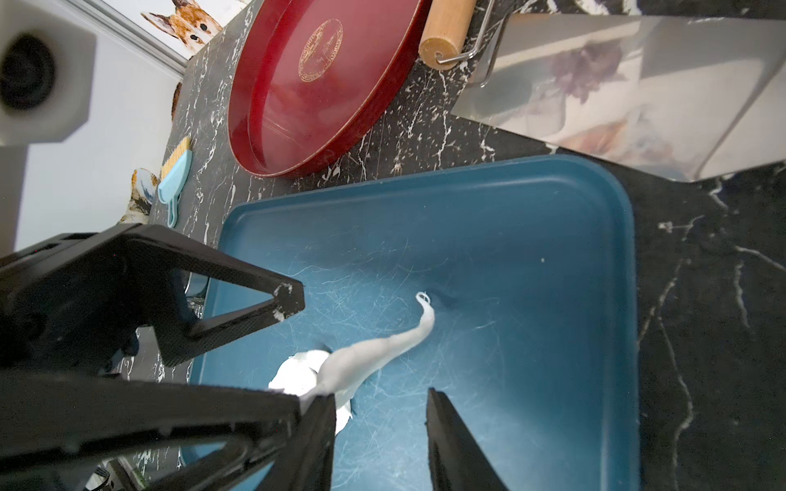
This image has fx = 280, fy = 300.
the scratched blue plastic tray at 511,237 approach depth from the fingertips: 7.9 cm.
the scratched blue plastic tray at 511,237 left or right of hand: Right.
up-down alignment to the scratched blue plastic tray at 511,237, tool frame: Up 2.4 cm.
